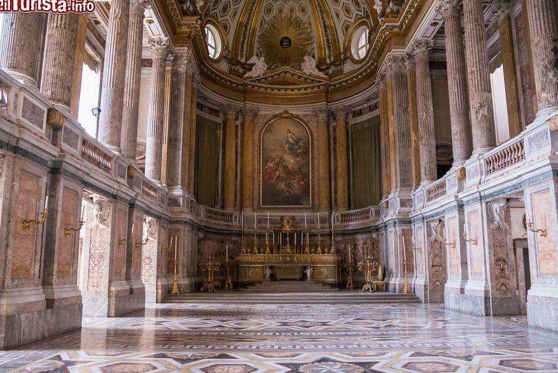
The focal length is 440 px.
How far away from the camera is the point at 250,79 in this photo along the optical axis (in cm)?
2467

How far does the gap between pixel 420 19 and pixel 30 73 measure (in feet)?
45.8

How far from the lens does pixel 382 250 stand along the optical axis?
19.5m

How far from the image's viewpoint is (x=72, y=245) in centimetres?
934

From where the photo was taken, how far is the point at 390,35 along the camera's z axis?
18821 mm

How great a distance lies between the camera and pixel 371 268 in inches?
742

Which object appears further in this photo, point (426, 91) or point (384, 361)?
point (426, 91)

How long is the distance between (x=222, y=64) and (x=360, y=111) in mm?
8113

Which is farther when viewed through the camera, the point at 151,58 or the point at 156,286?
the point at 151,58

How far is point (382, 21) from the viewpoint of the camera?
18774mm

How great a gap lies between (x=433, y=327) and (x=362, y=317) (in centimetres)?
219

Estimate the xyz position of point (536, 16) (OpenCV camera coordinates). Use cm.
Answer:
(591, -390, 1012)

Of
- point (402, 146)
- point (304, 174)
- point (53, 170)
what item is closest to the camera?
point (53, 170)

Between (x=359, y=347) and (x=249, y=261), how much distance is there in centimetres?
1409

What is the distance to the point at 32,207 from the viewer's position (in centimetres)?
784

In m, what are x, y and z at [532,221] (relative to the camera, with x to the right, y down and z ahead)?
(5.52, 0.77, 9.47)

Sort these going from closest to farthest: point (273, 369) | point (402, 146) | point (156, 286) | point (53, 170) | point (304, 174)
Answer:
point (273, 369), point (53, 170), point (156, 286), point (402, 146), point (304, 174)

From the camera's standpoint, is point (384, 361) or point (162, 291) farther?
point (162, 291)

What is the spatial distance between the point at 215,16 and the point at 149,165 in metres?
11.1

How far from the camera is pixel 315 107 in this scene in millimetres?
24804

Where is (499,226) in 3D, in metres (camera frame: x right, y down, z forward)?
(5.81, 1.05, 11.46)

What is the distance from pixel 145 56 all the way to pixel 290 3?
9214 millimetres

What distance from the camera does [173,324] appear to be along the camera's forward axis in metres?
9.43
